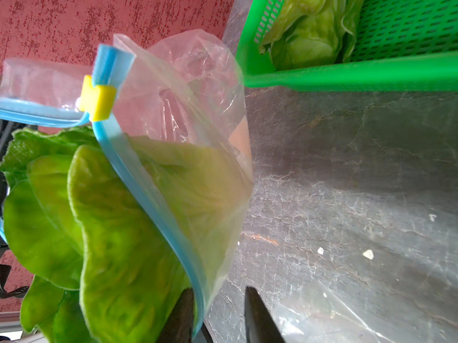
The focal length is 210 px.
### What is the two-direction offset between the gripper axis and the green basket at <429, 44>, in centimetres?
20.7 centimetres to the right, 10.9 centimetres up

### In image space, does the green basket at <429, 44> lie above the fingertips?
Yes

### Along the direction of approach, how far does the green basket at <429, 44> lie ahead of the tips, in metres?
Around 0.177 metres

